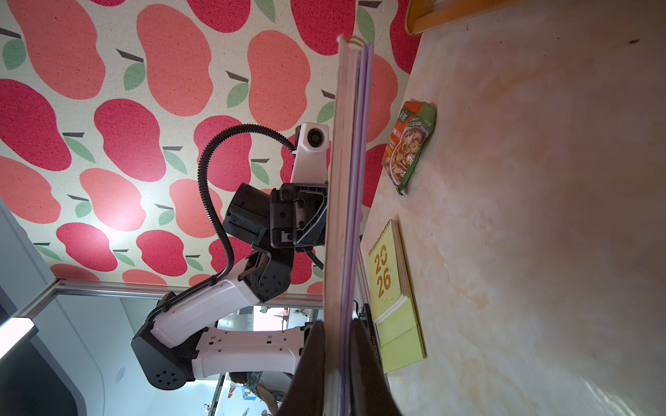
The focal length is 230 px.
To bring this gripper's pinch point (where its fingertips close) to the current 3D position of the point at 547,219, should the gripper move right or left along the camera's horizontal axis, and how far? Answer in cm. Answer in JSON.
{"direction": "right", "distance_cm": 16.3}

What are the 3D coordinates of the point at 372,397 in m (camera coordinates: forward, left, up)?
(0.062, -0.010, -0.049)

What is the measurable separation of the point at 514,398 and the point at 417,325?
14.6 cm

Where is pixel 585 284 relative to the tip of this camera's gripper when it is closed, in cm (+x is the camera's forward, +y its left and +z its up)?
(5.7, -16.3, 0.0)

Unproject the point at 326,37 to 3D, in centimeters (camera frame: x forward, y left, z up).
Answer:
(47.5, 1.6, 31.2)

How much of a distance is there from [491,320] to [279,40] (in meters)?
0.545

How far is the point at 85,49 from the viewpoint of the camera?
452mm

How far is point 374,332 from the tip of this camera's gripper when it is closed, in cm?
46.1

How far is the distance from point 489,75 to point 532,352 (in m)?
0.249

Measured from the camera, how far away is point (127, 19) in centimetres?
43.4

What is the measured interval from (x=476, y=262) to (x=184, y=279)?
0.878m

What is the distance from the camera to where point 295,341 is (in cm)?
42.7

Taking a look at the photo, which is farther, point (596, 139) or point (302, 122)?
point (302, 122)

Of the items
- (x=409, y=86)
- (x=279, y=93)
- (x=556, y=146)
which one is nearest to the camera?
(x=556, y=146)

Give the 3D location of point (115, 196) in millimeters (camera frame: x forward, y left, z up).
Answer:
(614, 578, 11)

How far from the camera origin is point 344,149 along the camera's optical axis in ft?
0.256

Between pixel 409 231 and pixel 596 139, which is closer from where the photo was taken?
pixel 596 139

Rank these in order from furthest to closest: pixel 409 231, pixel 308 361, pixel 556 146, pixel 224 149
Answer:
pixel 224 149 > pixel 409 231 > pixel 556 146 > pixel 308 361

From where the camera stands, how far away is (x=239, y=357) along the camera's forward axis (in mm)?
398

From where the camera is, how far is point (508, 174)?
0.216 meters

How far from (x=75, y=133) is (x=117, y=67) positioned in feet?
0.631

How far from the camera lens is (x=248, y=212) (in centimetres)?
28.1

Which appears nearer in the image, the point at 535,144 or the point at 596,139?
the point at 596,139

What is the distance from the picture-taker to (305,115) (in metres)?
0.548

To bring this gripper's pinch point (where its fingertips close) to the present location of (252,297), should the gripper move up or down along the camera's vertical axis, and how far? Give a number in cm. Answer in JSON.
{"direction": "down", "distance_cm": 7.3}

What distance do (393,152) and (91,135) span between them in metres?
0.676

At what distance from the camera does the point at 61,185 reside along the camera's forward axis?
1.937 feet
